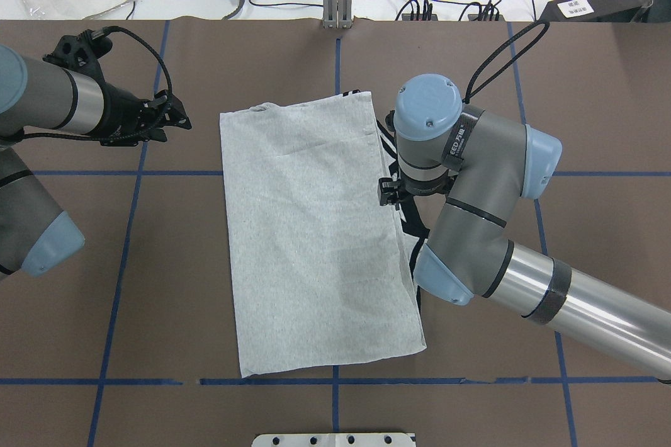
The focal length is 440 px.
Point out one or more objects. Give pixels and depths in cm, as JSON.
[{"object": "aluminium frame post", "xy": [336, 14], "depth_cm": 99.3}]
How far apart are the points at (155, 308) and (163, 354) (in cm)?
8.4
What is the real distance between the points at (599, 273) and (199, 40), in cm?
98.4
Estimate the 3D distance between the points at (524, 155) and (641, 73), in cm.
74.4
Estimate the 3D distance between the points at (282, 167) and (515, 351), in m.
0.56
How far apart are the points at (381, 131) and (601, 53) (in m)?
0.56
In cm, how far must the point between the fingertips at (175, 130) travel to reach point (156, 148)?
20.5
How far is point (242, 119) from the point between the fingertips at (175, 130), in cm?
20.7
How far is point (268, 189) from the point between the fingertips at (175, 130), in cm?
21.1
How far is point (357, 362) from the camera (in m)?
0.76
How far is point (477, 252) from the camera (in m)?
0.50
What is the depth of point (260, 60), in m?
0.99
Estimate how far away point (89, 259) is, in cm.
82.6
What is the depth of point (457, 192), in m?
0.51
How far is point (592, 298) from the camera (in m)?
0.48
